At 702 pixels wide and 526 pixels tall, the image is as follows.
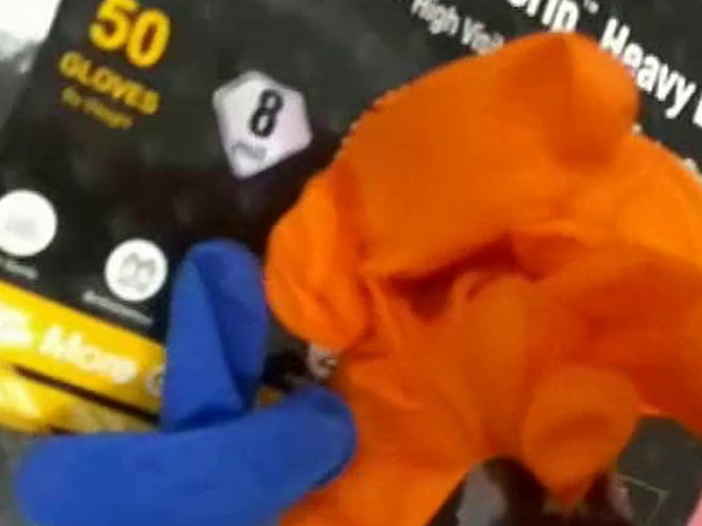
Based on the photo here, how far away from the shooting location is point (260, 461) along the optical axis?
0.183 m

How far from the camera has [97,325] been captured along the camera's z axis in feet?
0.718

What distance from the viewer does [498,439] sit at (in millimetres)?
169

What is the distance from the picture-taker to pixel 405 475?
179 millimetres

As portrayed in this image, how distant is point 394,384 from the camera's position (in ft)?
0.595

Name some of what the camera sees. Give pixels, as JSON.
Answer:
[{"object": "orange glove", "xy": [606, 301]}, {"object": "black box", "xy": [331, 42]}]

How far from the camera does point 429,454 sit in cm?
17.7

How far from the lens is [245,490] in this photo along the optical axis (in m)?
0.182

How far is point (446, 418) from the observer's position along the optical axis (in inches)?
6.90
